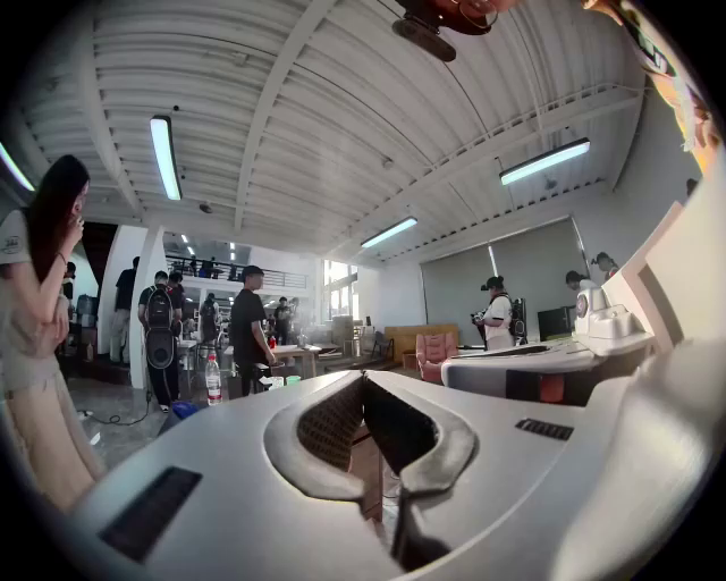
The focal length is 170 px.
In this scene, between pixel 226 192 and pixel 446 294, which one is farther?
pixel 446 294

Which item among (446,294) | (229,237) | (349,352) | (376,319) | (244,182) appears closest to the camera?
(244,182)

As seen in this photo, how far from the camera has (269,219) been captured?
295.6cm

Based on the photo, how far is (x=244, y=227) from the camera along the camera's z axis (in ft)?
9.97

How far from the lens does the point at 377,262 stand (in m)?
5.69

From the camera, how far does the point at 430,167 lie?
78.12 inches

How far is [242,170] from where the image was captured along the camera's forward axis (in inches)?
62.74

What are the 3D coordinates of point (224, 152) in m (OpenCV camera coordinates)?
(-1.664, -1.662, 1.413)

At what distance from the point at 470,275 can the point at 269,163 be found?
4626 millimetres

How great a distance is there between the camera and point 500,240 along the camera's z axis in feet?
10.90

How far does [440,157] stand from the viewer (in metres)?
1.80

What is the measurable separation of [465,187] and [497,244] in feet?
6.38

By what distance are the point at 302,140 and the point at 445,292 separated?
14.539 ft

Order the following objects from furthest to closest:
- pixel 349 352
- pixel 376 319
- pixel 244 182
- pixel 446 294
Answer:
pixel 376 319, pixel 349 352, pixel 446 294, pixel 244 182

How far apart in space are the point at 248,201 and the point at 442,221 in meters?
3.81

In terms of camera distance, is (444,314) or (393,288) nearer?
(444,314)

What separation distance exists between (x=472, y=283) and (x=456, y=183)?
252.2cm

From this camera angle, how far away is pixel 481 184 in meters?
2.22

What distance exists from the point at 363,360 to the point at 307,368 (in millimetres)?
1780

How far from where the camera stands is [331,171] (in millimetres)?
2065

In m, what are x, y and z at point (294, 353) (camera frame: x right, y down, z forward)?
(-1.058, 1.022, 2.532)

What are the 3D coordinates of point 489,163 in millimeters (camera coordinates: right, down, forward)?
(1833, -1793, 1788)
